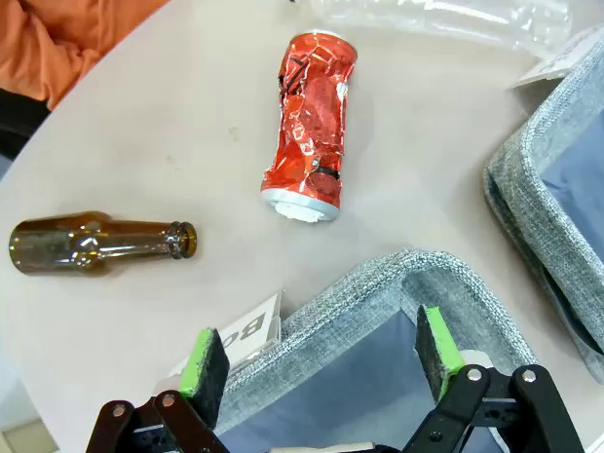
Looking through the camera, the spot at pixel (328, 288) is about 24.3 cm away.
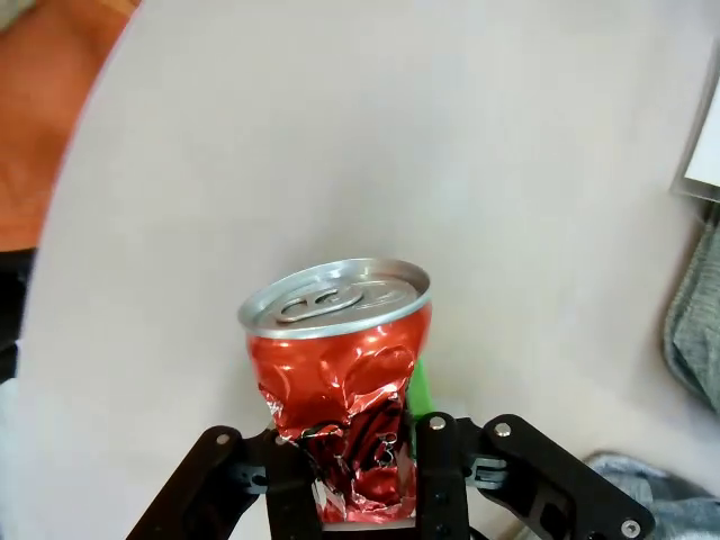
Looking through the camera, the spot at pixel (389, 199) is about 17.7 cm away.
